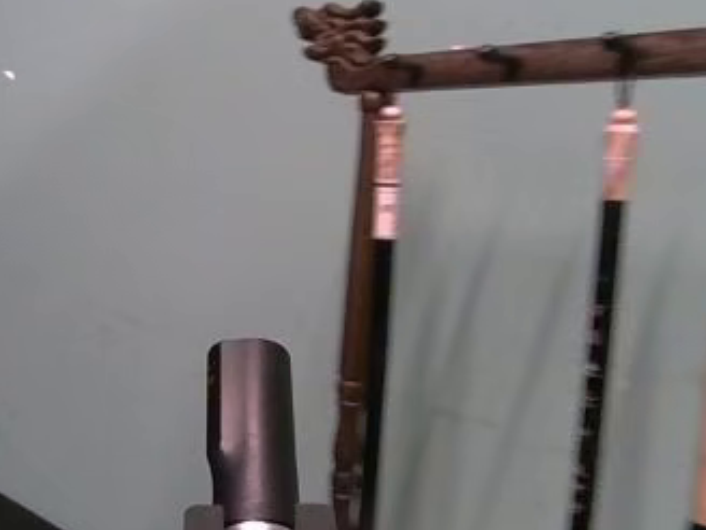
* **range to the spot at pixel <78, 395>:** 0.662 meters
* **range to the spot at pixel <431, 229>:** 0.469 meters
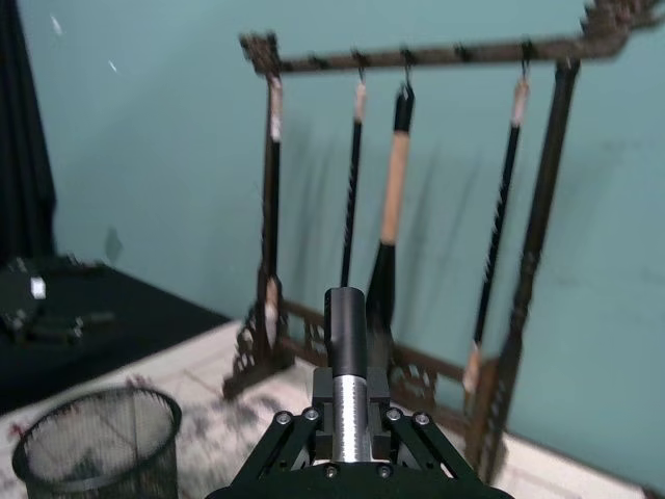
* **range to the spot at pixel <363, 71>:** 0.325 meters
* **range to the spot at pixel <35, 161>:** 0.881 meters
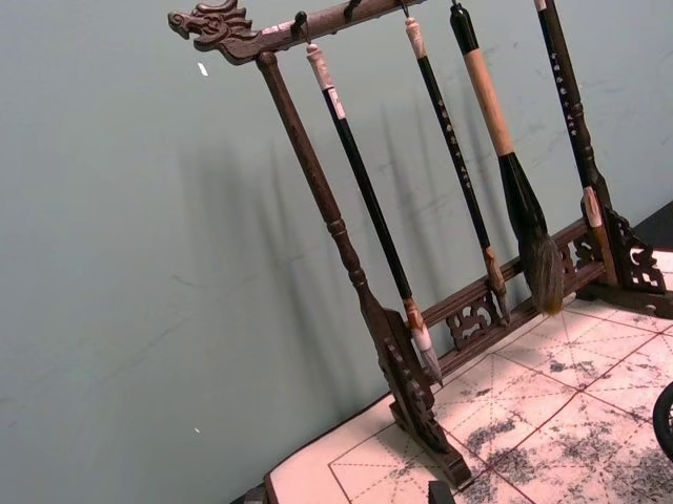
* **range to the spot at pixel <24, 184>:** 0.317 meters
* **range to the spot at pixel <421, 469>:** 0.284 meters
